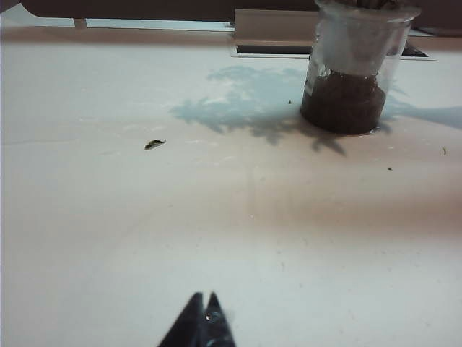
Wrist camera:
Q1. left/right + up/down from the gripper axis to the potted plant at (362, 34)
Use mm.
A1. 135 mm right / 41 mm up

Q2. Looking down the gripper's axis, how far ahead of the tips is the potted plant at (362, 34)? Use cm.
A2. Roughly 30.2 cm

